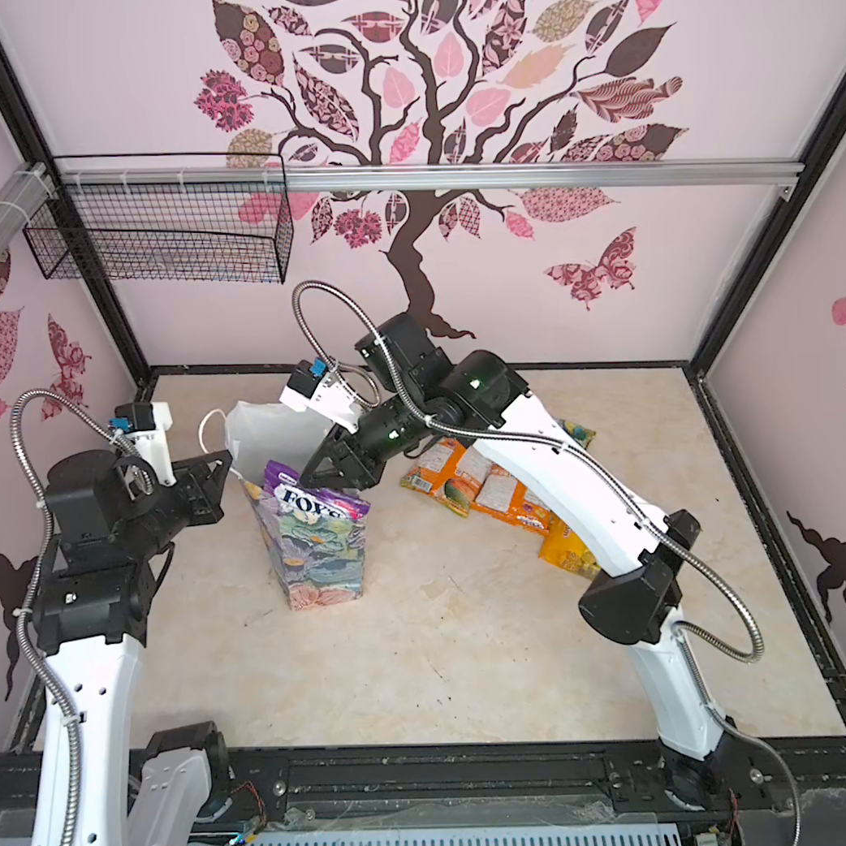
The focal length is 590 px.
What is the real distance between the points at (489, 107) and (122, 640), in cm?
84.5
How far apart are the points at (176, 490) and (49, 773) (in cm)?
26.7
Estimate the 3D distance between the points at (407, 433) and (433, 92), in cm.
55.2
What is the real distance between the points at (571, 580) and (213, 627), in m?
0.559
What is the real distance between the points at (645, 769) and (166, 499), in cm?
68.8
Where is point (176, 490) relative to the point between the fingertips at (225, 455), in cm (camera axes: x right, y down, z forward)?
-2.1, 3.2, -10.1
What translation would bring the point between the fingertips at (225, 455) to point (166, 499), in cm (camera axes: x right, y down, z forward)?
-2.6, 3.9, -11.6
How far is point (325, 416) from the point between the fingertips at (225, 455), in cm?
16.5
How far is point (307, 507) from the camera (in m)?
0.710
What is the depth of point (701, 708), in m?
0.625
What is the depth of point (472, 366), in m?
0.554
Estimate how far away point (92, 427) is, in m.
0.564
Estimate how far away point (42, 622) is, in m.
0.471
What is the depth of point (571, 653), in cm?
87.2
